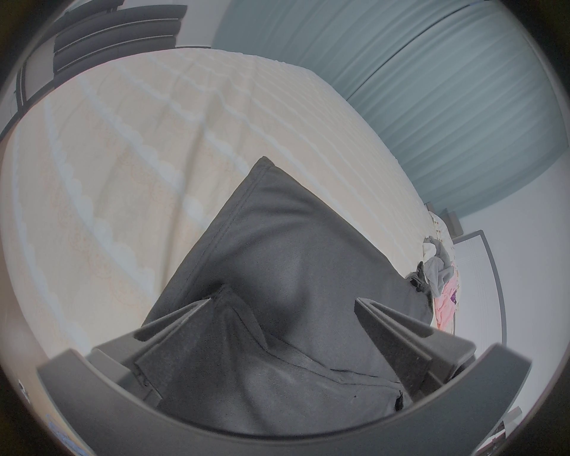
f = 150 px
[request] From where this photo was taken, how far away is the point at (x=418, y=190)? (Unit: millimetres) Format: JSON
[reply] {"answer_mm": 1238}
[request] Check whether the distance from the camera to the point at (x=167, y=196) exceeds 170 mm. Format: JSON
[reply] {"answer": false}
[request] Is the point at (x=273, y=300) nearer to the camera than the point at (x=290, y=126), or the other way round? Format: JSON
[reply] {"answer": "point at (x=273, y=300)"}
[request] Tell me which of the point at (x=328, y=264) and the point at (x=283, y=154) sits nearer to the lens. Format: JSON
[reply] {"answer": "point at (x=328, y=264)"}
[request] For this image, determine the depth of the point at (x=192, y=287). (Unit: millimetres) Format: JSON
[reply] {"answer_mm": 100}
